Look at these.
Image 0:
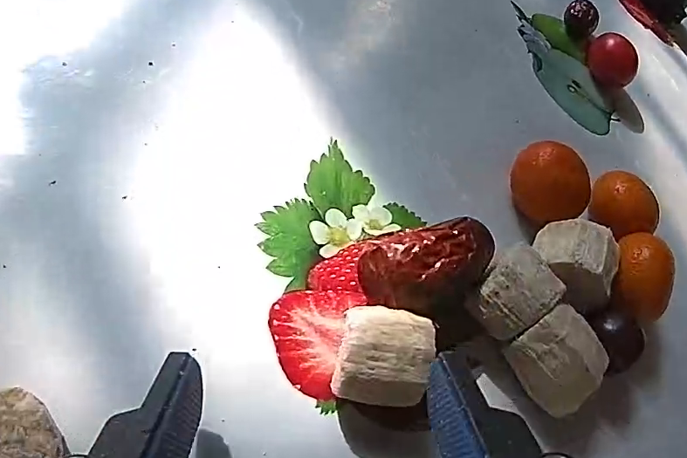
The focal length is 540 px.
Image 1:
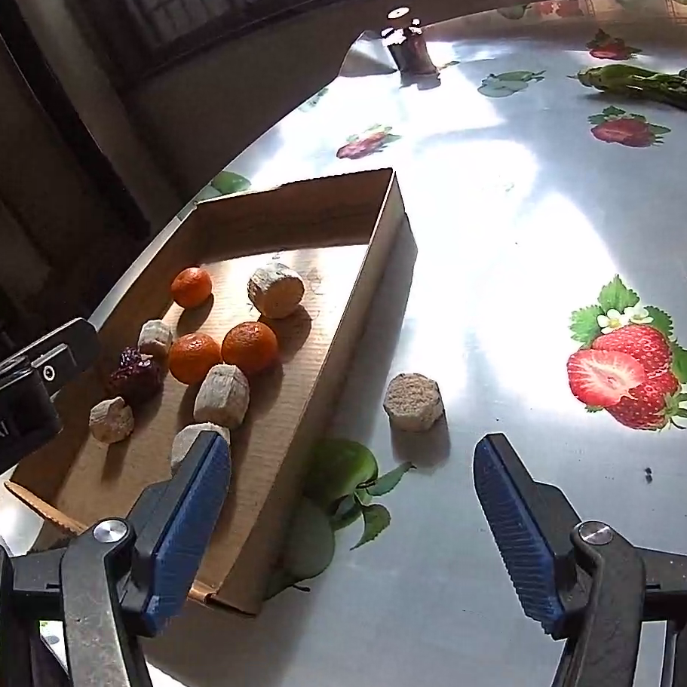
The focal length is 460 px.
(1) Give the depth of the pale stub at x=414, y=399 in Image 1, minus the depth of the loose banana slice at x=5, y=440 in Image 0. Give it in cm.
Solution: 10.9
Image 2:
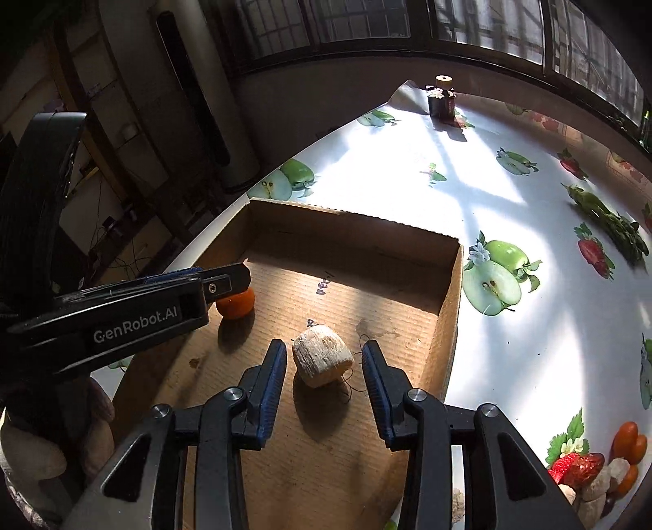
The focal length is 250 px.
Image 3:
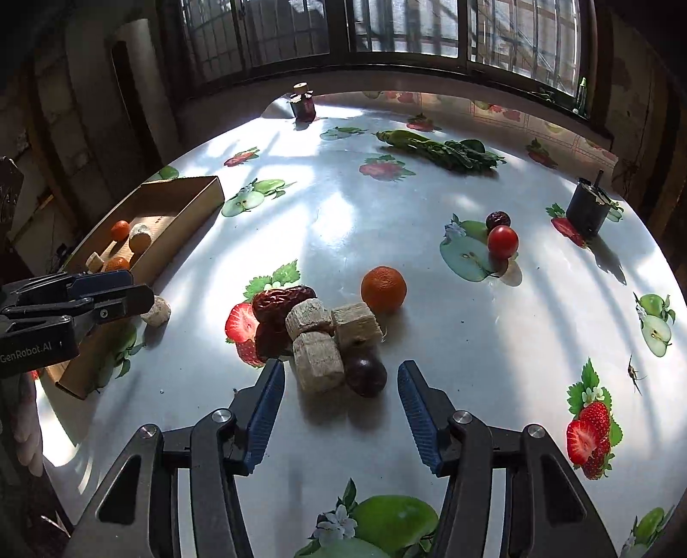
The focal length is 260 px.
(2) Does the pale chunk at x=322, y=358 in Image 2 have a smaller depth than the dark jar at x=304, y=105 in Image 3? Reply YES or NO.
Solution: YES
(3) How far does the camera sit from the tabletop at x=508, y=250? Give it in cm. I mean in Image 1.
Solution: 27.5
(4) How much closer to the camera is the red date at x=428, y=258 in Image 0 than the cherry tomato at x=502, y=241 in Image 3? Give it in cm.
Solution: 4.9
